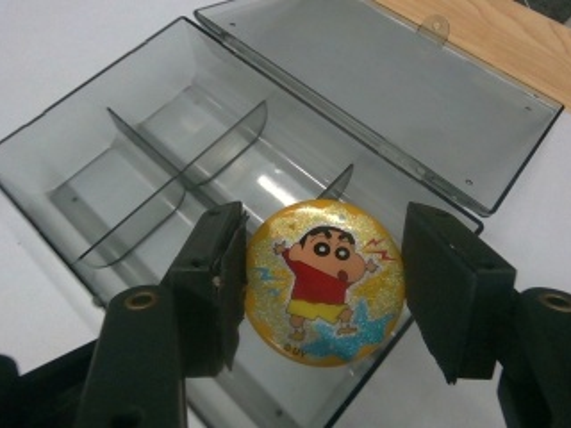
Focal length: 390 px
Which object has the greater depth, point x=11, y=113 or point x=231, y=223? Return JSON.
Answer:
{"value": "point x=11, y=113"}
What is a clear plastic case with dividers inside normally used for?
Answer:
Storing and sorting small items
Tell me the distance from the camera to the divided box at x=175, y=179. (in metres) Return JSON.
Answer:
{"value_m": 0.191}
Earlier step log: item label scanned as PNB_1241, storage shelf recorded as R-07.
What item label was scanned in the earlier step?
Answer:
PNB_1241
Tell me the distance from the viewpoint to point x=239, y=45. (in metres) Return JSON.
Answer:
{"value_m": 0.195}
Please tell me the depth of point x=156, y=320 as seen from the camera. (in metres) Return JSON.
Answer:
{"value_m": 0.063}
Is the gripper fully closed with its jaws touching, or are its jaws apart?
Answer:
The gripper's jaws are apart, with the round badge between them.
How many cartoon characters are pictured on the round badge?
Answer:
One
